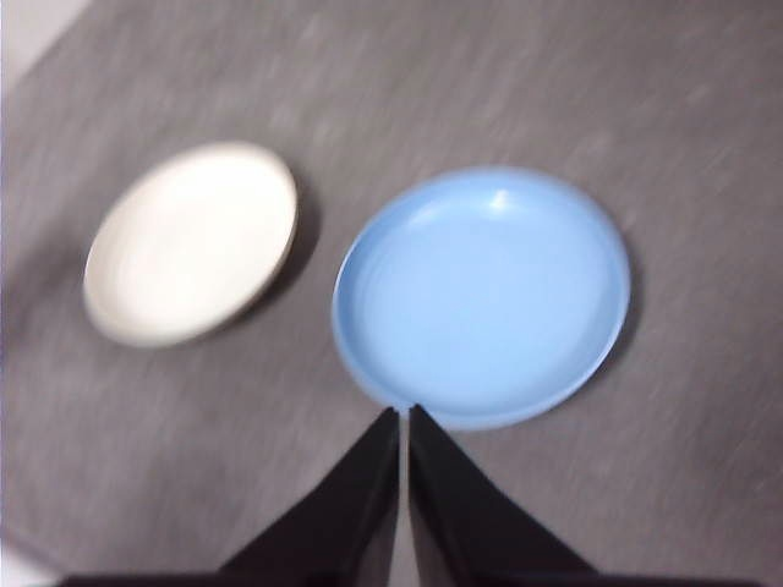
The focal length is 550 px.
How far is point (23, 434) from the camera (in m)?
0.45
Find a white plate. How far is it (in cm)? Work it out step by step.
Position in the image: (190, 240)
Edges: (86, 307), (294, 183)
Size in pixels = √((294 - 86)² + (307 - 183)²) = 242 px
True size ≈ 19.8 cm
Depth = focal length · true size / size in pixels = 550 · 19.8 / 242 = 45.0 cm
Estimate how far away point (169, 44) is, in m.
0.68
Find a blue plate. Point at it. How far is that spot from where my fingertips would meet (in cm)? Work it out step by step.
Where the fingertips would meet: at (405, 424), depth ≈ 12.3 cm
Blue plate: at (483, 295), depth ≈ 39.3 cm
Forward = object depth - fingertip depth = 39.3 - 12.3 = 27.0 cm
Right of the fingertips ≈ 5.8 cm
Down from the fingertips ≈ -2.7 cm
Total distance = √(forward² + right² + down²) = √(27.0² + 5.8² + (-2.7)²) = 27.7 cm
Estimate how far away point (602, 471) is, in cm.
32.2
